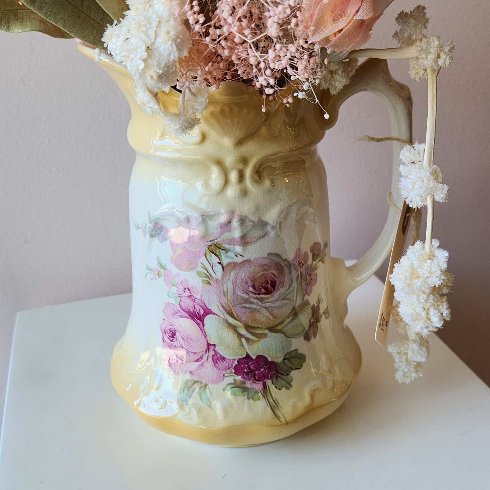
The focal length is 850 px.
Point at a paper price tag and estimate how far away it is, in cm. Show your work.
Pixel: (387, 283)
Endpoints: (378, 342), (406, 204)
Size in pixels = √((406 − 378)² + (342 − 204)²) = 141 px
Physical size ≈ 7.2 cm
Distance from the camera = focal length × physical size / size in pixels = 850 × 7.2 / 141 = 43.4 cm
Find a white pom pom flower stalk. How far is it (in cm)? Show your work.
Pixel: (418, 190)
Endpoints: (418, 5), (418, 375)
Size in pixels = 375 − 5 = 370 px
Physical size ≈ 17.0 cm
Distance from the camera = focal length × physical size / size in pixels = 850 × 17.0 / 370 = 39.1 cm
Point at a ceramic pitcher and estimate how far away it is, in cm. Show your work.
Pixel: (241, 266)
Endpoints: (218, 443), (259, 93)
Size in pixels = √((259 − 218)² + (443 − 93)²) = 352 px
Physical size ≈ 17.8 cm
Distance from the camera = focal length × physical size / size in pixels = 850 × 17.8 / 352 = 43.0 cm
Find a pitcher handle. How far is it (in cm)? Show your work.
Pixel: (403, 130)
Endpoints: (344, 317), (385, 60)
Size in pixels = √((385 − 344)² + (317 − 60)²) = 260 px
Physical size ≈ 13.7 cm
Distance from the camera = focal length × physical size / size in pixels = 850 × 13.7 / 260 = 44.8 cm
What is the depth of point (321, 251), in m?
0.45
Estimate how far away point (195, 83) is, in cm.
36.0
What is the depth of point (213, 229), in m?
0.41
